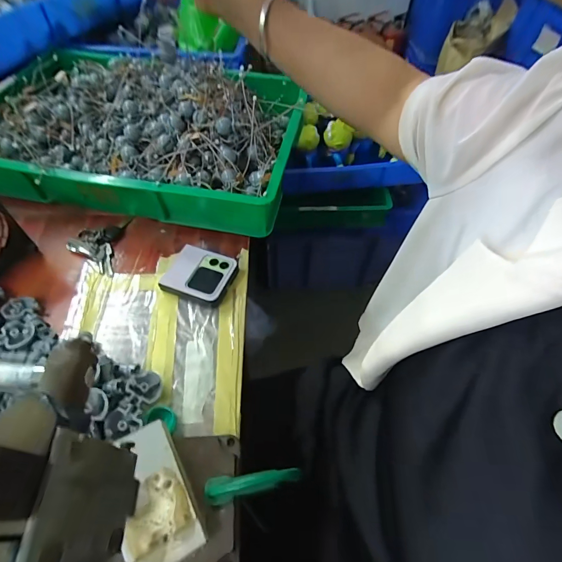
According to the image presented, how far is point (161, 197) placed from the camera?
1.590ft

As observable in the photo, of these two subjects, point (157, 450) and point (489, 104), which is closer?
point (489, 104)

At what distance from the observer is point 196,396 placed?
0.382 metres

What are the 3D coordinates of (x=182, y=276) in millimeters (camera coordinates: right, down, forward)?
(-135, -6, 455)

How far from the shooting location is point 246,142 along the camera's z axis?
0.546m

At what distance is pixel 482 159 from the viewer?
0.267m

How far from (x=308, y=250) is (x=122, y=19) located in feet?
2.867

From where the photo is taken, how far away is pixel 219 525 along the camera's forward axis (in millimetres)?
291

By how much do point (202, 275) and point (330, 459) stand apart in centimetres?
29.2

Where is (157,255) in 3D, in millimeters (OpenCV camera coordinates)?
(-188, -40, 507)

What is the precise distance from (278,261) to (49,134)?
76.3 centimetres

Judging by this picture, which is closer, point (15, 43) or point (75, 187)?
point (75, 187)

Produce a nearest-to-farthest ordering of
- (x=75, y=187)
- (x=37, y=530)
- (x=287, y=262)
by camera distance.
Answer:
(x=37, y=530)
(x=75, y=187)
(x=287, y=262)

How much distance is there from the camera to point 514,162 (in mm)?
243

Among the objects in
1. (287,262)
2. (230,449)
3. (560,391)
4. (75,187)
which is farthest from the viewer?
(287,262)

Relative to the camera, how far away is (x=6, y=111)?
627 mm

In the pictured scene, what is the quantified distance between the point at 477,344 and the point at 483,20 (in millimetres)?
2772

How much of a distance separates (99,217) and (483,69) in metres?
0.561

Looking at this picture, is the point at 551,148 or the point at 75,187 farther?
the point at 75,187

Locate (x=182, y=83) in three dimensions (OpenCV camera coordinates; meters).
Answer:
(-0.173, -0.348, 0.586)

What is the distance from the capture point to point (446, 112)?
29.3cm

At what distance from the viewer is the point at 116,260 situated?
505mm

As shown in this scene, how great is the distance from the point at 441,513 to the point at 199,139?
1.776 ft
